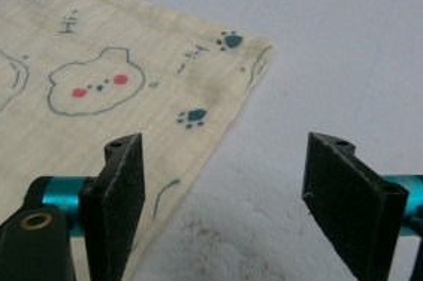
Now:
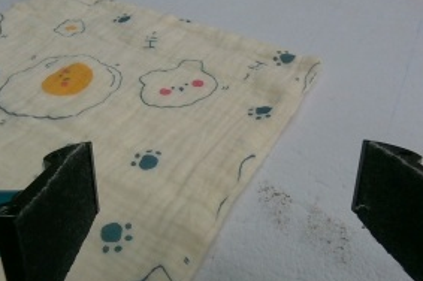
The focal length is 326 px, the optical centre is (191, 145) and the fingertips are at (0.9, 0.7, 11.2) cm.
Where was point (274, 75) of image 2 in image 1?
[215, 65]
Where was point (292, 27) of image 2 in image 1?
out of view
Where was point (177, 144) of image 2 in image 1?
[85, 167]
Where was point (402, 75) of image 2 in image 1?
[372, 58]
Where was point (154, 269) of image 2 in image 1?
out of view
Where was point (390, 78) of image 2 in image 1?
[357, 63]
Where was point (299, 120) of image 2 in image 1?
[241, 124]
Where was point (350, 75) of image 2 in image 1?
[308, 61]
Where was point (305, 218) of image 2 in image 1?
[236, 265]
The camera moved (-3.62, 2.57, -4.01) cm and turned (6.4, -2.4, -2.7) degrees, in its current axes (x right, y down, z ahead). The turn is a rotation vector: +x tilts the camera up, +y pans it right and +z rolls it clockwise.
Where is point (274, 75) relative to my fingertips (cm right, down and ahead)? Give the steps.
Match in image 1: (215, 65)
Lens distortion: small
With the camera's turn undone = (215, 65) rotated by (-6.4, 2.4, 2.7) degrees = (231, 104)
Shift in x = 231 - 274 = -43 px
Pixels from centre = 231 - 191 = 40 px
Depth = (focal length * move right - pixels from centre * move ahead) / shift = (326 * (-3.62) - 40 * (-4.01)) / (-43) = (-1180.12 - (-160.4)) / (-43) = -1019.72 / (-43) = 23.7 cm
Right of the camera = (x - centre x) * depth / focal length = (274 - 191) * 23.7 / 326 = 6.0 cm
Down from the camera = (y - centre y) * depth / focal length = (75 - 145) * 23.7 / 326 = -5.1 cm
From the fingertips = (right, down, depth) - fingertips = (6.0, -5.1, 23.7) - (0.9, 0.7, 11.2) = (5.1, -5.8, 12.5) cm
Between the fingers? no
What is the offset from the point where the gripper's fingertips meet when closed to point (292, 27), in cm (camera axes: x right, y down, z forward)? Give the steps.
Match in image 1: out of view, so can't triangulate
Depth ≈ 28.2 cm
Right of the camera = (x - centre x) * depth / focal length = (292 - 191) * 28.2 / 326 = 8.7 cm
Down from the camera = (y - centre y) * depth / focal length = (27 - 145) * 28.2 / 326 = -10.2 cm
From the fingertips = (right, down, depth) - fingertips = (8.7, -10.2, 28.2) - (0.9, 0.7, 11.2) = (7.8, -10.9, 17.0) cm
Between the fingers? no
